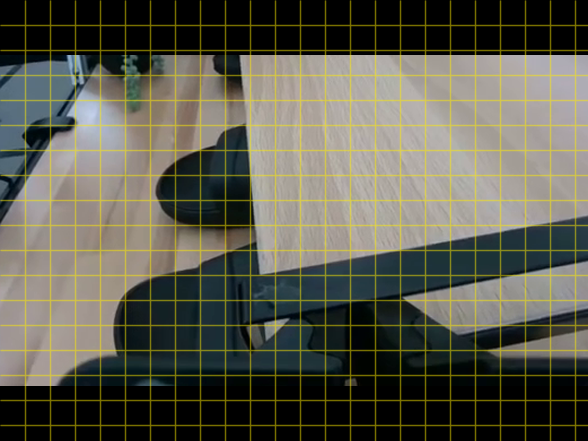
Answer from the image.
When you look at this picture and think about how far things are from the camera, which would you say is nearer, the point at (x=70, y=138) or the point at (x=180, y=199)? The point at (x=180, y=199).
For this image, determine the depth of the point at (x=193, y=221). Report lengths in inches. 12.8 in.
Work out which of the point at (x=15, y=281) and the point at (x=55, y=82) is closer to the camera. The point at (x=15, y=281).
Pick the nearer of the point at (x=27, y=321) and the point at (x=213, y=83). The point at (x=27, y=321).
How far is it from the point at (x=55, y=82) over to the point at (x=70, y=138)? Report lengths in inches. 6.9 in.
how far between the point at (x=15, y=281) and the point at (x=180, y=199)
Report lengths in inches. 5.9 in.
